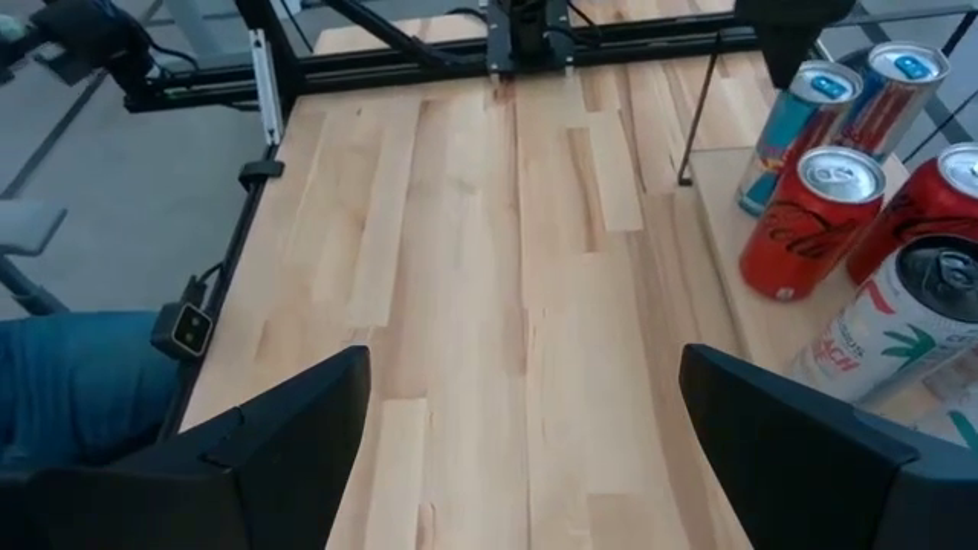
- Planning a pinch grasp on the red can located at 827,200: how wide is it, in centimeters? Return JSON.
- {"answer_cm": 6.5}
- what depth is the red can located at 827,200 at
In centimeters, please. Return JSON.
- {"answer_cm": 32.7}
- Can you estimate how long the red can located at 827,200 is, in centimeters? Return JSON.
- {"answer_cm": 12.6}
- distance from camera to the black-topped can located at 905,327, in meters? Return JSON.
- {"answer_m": 0.256}
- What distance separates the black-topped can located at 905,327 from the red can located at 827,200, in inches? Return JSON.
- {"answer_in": 4.1}
